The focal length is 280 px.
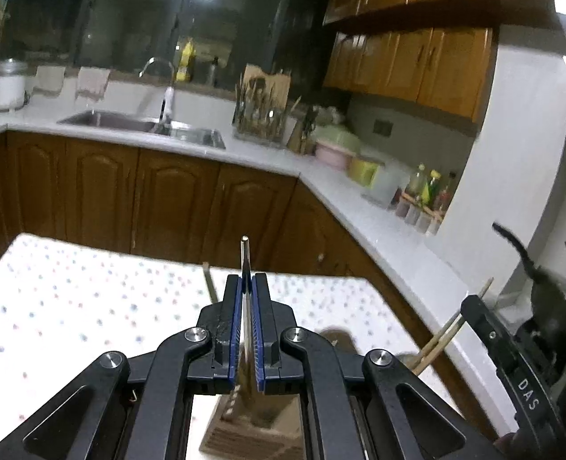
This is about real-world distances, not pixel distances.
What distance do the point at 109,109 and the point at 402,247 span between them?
1642 mm

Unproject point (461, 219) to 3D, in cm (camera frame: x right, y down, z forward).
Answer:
(60.5, -2.4, 78.6)

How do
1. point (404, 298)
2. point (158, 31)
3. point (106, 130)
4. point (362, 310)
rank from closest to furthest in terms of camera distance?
point (362, 310)
point (404, 298)
point (106, 130)
point (158, 31)

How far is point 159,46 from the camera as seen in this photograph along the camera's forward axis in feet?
4.32

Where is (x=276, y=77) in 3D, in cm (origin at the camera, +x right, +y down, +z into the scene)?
(-1.6, -87.8, 142.5)

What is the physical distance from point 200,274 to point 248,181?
772 millimetres

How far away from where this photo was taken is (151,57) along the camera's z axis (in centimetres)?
133.0

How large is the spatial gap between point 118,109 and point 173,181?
72.3cm

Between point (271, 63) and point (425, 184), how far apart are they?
123.3 centimetres

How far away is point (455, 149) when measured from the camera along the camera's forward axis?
41.07 inches

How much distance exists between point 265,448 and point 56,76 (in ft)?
6.27

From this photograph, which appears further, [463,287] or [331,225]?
[331,225]

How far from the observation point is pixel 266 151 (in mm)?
1421

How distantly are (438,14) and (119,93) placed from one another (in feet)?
5.54

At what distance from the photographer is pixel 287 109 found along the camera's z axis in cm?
144.2

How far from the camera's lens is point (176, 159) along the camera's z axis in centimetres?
105.7

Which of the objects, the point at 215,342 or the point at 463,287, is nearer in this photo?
the point at 215,342

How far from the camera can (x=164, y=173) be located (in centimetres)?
106.7

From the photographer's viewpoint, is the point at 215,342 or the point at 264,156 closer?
the point at 215,342

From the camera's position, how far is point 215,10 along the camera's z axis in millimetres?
1317

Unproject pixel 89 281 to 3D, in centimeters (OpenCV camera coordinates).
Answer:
(-30.7, 9.0, 36.1)

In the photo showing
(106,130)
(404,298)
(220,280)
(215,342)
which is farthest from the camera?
(106,130)

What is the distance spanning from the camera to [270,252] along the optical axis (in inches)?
56.16
